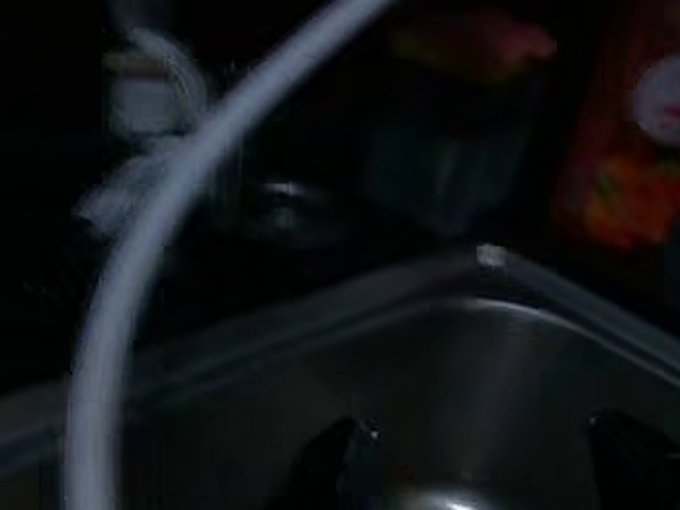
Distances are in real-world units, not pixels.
### how far the spot at pixel 466,235 from the spot at pixel 495,331
around 74 mm

### If I'm looking through this camera, how far away is the spot at pixel 667,143?
around 525 mm

### please estimate depth for the spot at pixel 481,475
around 547 mm

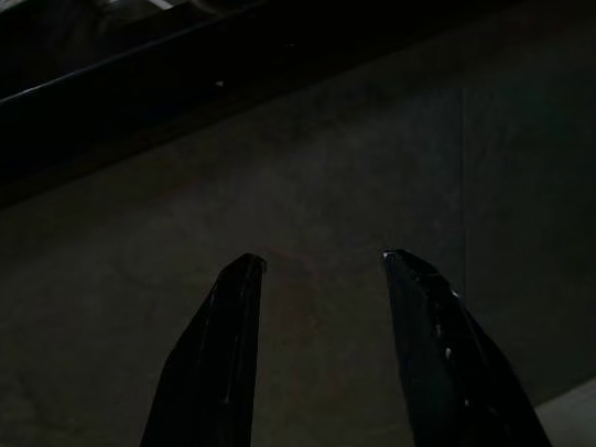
### how far the spot at pixel 39,279 from the spot at pixel 369,183
around 256 mm

### If I'm looking through this camera, how far away is the spot at pixel 500,6?
around 311 mm

### please estimate depth for the spot at pixel 88,200
around 289 mm

